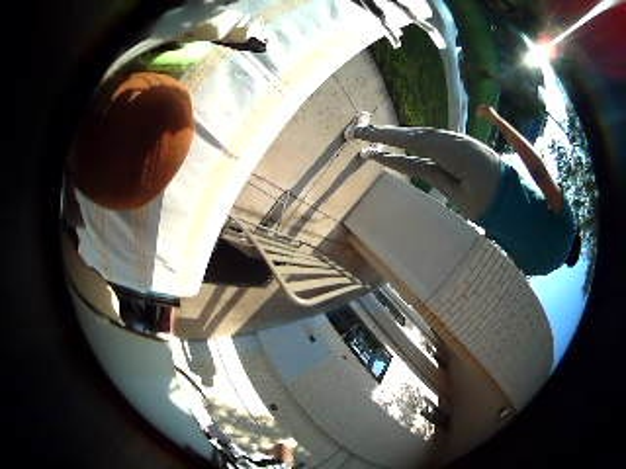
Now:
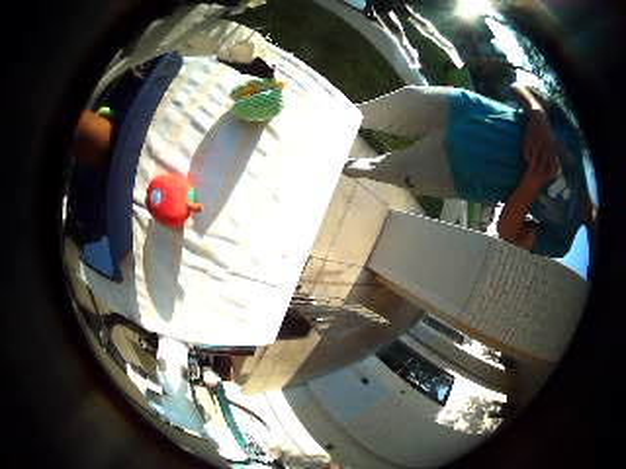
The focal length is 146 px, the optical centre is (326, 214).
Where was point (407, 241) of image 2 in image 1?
[393, 208]
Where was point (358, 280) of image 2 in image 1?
[330, 235]
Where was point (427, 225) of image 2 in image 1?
[418, 199]
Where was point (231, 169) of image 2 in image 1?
out of view
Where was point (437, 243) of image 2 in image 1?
[423, 219]
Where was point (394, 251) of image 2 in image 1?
[375, 213]
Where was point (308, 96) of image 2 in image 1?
out of view
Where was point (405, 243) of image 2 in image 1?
[390, 209]
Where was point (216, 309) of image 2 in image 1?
out of view
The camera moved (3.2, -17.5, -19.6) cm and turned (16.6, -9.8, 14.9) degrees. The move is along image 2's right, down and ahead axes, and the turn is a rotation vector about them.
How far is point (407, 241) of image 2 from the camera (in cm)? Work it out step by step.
Match in image 1: (393, 208)
Lens distortion: too large to triangulate
Depth by eye ~ 145.6 cm
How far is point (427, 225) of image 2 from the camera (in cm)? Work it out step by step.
Match in image 1: (418, 199)
Lens distortion: too large to triangulate
Depth by eye ~ 133.4 cm
